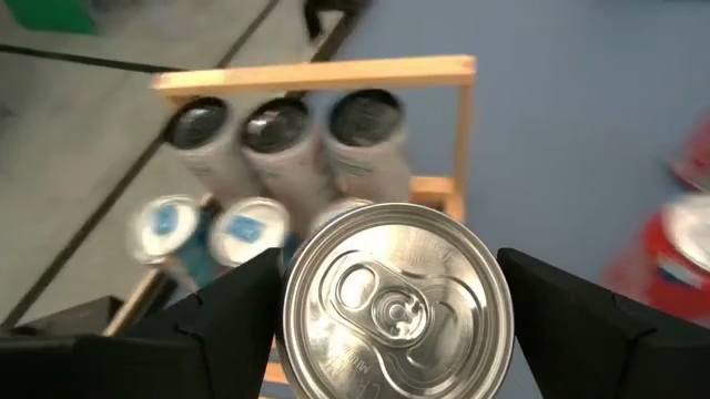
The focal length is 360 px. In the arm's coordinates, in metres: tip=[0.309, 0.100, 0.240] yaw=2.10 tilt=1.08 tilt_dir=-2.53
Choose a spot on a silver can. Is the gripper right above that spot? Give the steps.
Silver can: pixel (396, 299)
Spot straight below the gripper: (391, 265)
Error right in the picture ≈ 0.000 m
Error up in the picture ≈ -0.013 m
Picture right, in the arm's axes = (cos(yaw), sin(yaw)) = (cos(2.10), sin(2.10)) = (-0.505, 0.863)
Picture up, in the arm's axes = (-sin(yaw), cos(yaw)) = (-0.863, -0.505)
Move = error right × picture right + error up × picture up = 0.000 × (-0.505, 0.863) + (-0.013) × (-0.863, -0.505) = (0.011, 0.007) m
Target = tip + move = (0.309, 0.100) + (0.011, 0.007) = (0.320, 0.107) m
Length of the move = √(0.011² + 0.007²) = 0.013 m
Lined up (within 0.02 m)? 0.013 < 0.02, so yes
